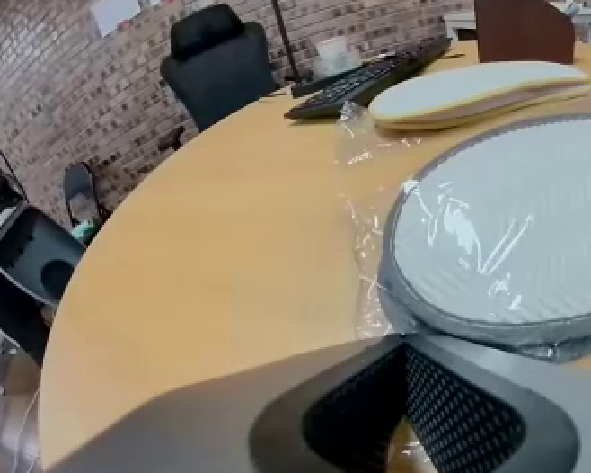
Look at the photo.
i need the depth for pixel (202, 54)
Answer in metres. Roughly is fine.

Maybe 1.20 m.

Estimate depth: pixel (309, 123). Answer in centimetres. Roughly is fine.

I'd estimate 38 cm.

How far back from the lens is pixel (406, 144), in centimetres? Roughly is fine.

Roughly 23 cm.

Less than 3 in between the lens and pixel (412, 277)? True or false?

False.

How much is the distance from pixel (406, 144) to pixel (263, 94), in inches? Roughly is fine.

Looks like 49 in.

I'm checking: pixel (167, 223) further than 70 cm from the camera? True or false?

False.

